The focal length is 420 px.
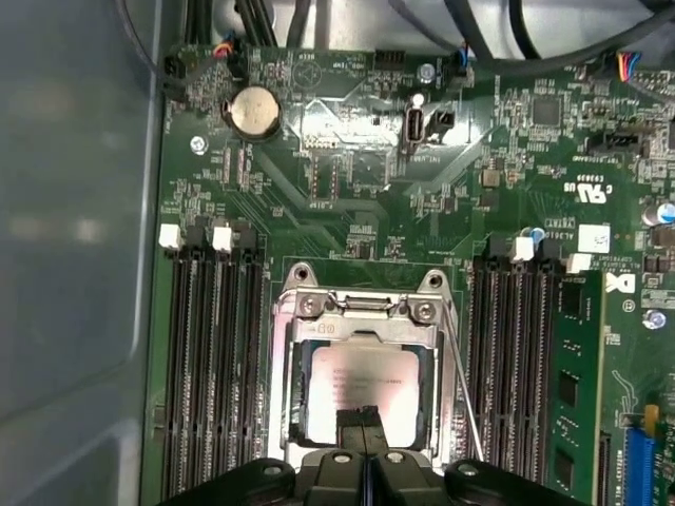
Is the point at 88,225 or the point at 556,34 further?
the point at 556,34

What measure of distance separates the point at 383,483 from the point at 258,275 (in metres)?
0.098

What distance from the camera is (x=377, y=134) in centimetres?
17.7

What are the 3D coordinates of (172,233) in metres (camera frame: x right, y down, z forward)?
(-0.062, -0.009, 0.158)

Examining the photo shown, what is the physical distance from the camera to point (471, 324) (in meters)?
0.172

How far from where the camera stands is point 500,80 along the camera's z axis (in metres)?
0.177

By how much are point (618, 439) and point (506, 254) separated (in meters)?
0.094

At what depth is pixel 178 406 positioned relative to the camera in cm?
17.1

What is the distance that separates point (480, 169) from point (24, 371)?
172 mm

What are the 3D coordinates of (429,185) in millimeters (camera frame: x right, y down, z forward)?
(40, -30, 176)

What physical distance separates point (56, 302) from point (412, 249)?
12.7 centimetres

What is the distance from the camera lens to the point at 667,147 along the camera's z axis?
6.91 inches

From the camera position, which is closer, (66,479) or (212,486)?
(212,486)

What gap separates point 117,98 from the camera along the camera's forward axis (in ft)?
0.480

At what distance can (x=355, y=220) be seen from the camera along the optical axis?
17.6cm

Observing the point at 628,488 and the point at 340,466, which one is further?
the point at 628,488

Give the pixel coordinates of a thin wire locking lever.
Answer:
(464, 390)

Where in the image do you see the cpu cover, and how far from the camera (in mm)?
(430,380), 172 mm

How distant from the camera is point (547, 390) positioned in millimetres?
168
